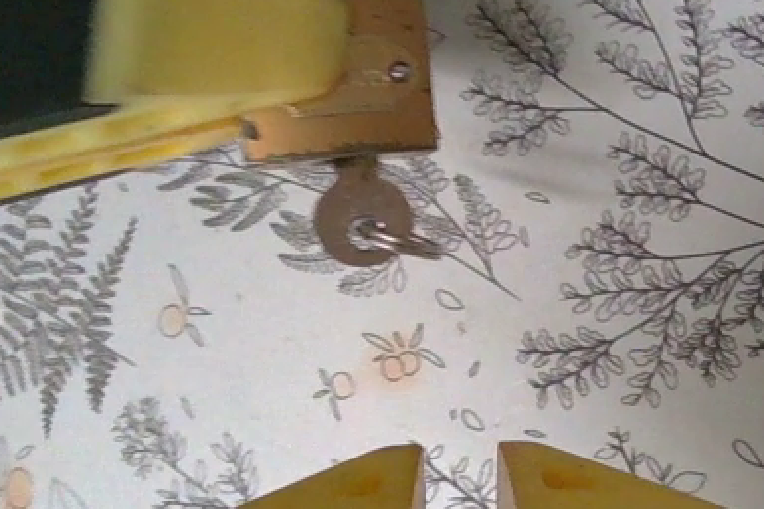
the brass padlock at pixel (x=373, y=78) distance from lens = 0.116 metres
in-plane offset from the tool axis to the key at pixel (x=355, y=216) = 0.016 metres left / 0.018 metres up
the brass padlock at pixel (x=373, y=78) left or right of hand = Left
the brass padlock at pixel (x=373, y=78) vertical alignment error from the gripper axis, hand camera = 0.037 metres up
